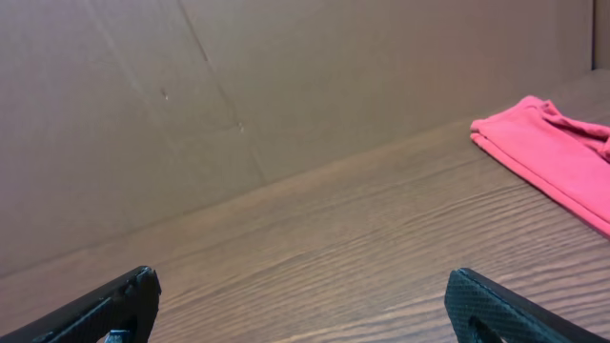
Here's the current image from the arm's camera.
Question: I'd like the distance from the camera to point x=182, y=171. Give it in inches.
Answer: 25.0

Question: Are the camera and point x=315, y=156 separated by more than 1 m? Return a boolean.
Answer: False

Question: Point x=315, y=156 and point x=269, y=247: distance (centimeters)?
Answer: 24.0

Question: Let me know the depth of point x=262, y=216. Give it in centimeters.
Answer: 54.0

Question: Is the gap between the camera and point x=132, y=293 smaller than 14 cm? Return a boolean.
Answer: True

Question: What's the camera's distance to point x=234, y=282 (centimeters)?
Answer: 40.9

